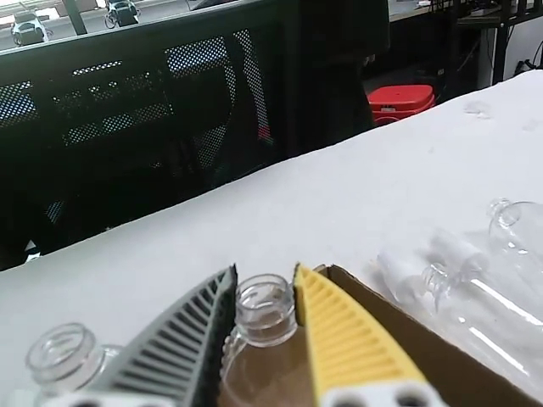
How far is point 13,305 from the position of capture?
0.416 meters

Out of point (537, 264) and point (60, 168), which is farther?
point (60, 168)

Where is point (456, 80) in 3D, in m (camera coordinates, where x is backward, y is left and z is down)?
(-2.230, -1.074, -0.729)

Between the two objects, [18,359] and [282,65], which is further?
[282,65]

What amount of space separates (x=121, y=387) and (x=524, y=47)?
2.733 meters

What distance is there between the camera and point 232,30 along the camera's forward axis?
0.528 m

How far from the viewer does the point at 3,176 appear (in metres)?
0.500

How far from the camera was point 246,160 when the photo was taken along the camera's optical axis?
661 millimetres

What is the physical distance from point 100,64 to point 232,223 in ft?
0.835

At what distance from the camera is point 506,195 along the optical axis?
360mm

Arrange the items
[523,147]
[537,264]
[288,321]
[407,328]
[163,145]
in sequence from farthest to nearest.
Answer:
1. [163,145]
2. [523,147]
3. [537,264]
4. [407,328]
5. [288,321]

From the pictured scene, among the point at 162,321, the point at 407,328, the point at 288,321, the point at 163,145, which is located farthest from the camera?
the point at 163,145

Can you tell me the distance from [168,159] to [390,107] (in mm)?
1586

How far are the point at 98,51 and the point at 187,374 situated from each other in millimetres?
475

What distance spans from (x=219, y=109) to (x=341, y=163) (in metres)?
0.212

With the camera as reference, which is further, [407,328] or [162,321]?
[407,328]

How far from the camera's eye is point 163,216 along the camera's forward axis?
503mm

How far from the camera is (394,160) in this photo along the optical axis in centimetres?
47.3

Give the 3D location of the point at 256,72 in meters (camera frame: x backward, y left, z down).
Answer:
(-0.583, 0.023, -0.203)

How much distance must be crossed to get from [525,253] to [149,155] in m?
0.483

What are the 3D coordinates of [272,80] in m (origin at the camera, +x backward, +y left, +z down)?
(-0.603, -0.002, -0.197)

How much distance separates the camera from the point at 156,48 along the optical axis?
0.492 metres

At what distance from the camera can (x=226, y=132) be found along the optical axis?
2.016 feet
